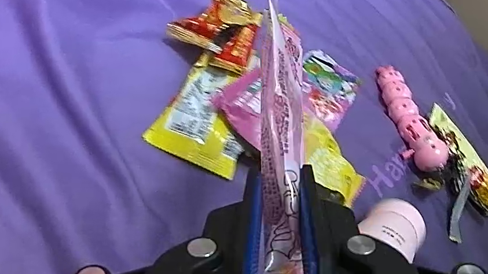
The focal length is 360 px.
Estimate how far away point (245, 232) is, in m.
0.087
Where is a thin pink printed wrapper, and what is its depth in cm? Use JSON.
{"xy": [281, 52], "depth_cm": 12.4}
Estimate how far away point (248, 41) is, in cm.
28.6
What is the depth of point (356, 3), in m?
0.533
